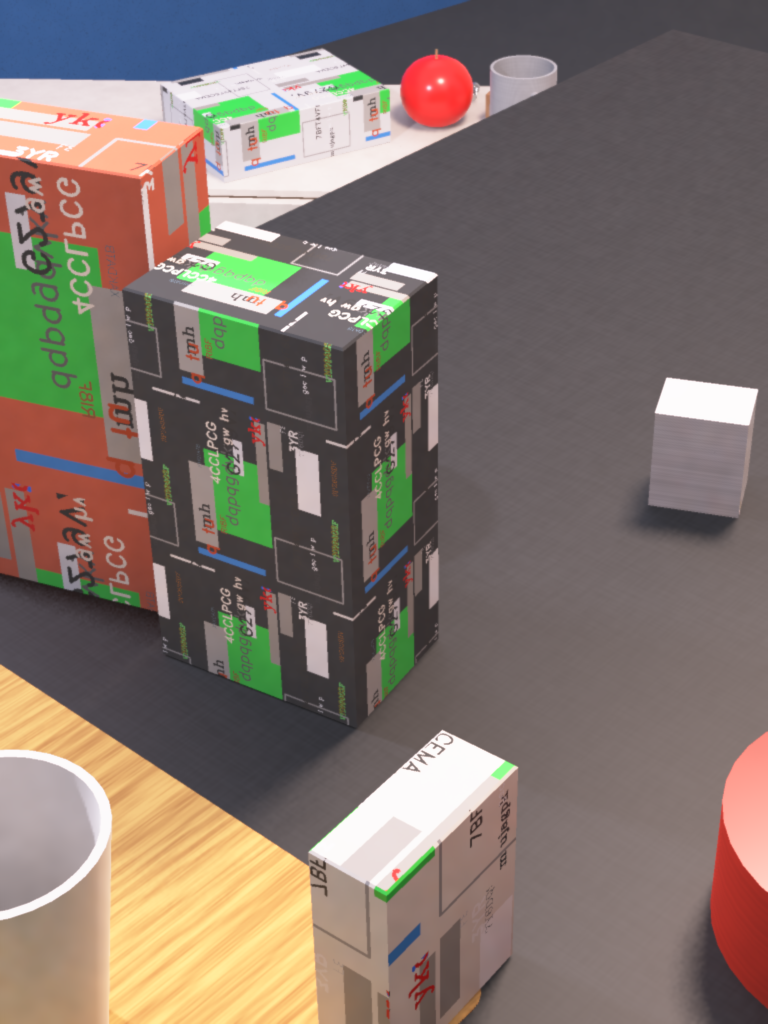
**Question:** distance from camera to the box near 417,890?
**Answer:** ~52.5 centimetres

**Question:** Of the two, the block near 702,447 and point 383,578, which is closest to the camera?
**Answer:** point 383,578

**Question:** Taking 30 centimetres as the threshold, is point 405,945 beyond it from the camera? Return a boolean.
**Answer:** true

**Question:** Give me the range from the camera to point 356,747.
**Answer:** ~69.0 centimetres

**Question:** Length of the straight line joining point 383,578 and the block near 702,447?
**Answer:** ~19.3 centimetres

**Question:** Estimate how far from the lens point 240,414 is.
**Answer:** ~64.4 centimetres

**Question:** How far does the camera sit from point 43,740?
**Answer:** ~69.6 centimetres

